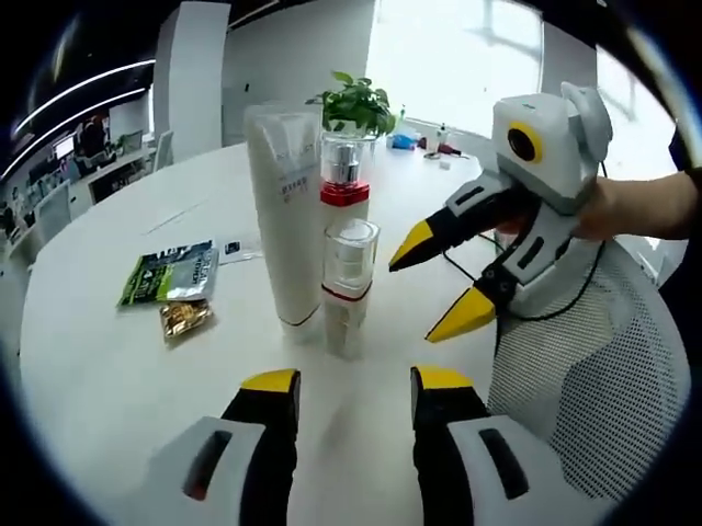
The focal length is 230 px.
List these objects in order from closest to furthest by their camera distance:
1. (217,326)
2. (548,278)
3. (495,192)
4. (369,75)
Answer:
1. (548,278)
2. (495,192)
3. (217,326)
4. (369,75)

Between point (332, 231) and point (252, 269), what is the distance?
187 millimetres

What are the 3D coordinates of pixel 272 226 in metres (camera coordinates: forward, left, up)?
(0.121, 0.046, 0.020)

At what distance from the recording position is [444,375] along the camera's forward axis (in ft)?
0.30

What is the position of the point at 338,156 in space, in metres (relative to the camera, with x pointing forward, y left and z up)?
(0.147, 0.012, 0.073)

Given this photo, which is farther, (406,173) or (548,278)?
(406,173)

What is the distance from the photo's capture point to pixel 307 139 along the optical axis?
116 millimetres

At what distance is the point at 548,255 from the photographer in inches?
4.27

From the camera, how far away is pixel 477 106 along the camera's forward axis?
5.396 ft

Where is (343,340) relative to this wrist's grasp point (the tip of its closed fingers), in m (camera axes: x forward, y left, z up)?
(0.049, 0.007, -0.010)

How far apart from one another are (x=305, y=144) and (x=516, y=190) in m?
0.15

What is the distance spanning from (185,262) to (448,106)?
246.0 cm

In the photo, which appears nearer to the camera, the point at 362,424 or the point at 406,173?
the point at 362,424

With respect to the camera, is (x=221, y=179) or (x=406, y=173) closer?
(x=221, y=179)

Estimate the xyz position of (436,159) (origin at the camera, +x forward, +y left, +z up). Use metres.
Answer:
(1.001, -0.391, 0.500)

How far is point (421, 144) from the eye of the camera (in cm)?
122.9

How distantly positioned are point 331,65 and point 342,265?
286.1 cm

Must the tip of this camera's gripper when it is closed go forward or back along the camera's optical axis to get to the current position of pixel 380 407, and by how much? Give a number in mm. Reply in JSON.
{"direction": "forward", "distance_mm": 37}

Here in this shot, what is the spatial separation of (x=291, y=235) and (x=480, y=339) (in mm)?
222

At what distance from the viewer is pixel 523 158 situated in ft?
0.35

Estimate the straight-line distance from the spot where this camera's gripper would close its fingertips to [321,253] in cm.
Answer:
7.4

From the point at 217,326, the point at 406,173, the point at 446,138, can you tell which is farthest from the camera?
the point at 446,138

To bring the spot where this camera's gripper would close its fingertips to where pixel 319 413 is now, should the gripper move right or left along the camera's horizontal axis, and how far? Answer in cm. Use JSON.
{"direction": "left", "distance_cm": 2.5}

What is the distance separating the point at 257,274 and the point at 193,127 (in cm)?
287.9

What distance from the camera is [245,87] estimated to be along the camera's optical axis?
236.3 cm

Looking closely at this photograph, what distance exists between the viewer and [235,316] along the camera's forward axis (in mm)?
215

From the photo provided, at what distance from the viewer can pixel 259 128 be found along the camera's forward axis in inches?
3.35
